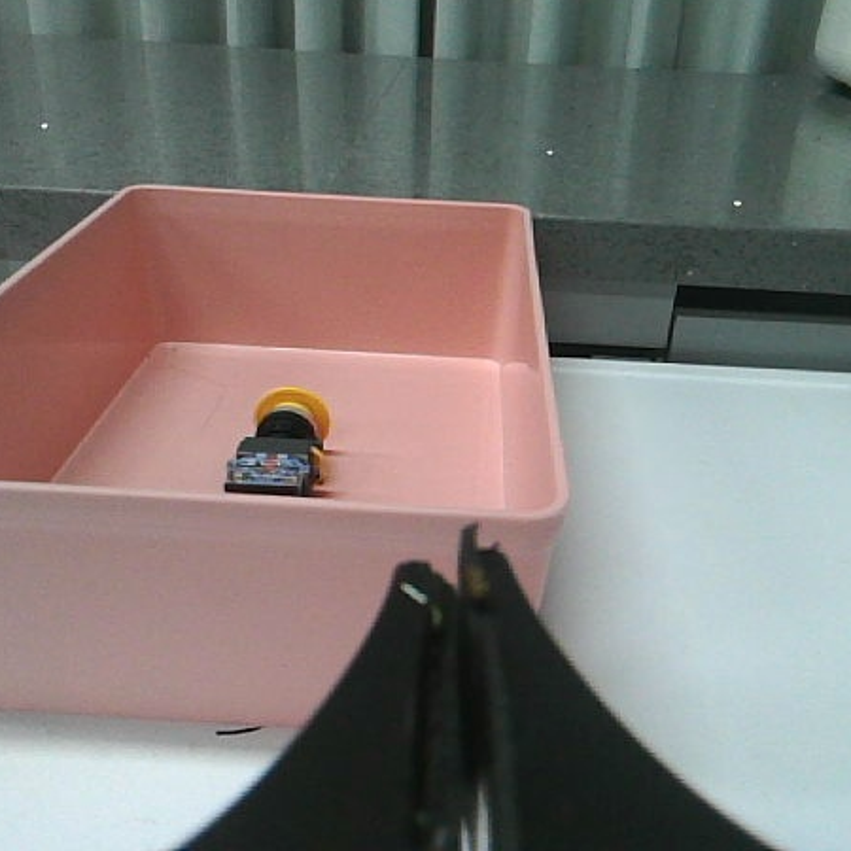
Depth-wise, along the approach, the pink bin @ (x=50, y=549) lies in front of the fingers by 15.1 cm.
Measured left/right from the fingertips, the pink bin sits 12.2 cm left.
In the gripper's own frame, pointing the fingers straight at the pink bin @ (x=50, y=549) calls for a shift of 12.2 cm left and 8.0 cm down.
